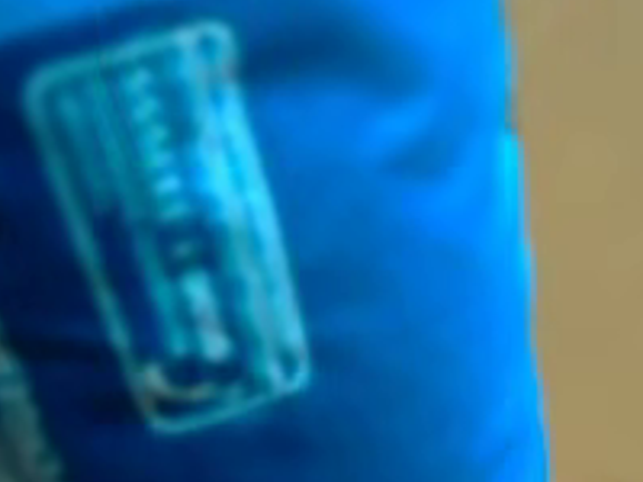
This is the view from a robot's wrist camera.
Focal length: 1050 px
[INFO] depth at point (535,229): 37.2 centimetres
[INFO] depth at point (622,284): 38.7 centimetres
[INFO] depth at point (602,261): 38.1 centimetres
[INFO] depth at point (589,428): 43.7 centimetres
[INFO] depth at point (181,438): 5.7 centimetres
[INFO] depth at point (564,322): 40.0 centimetres
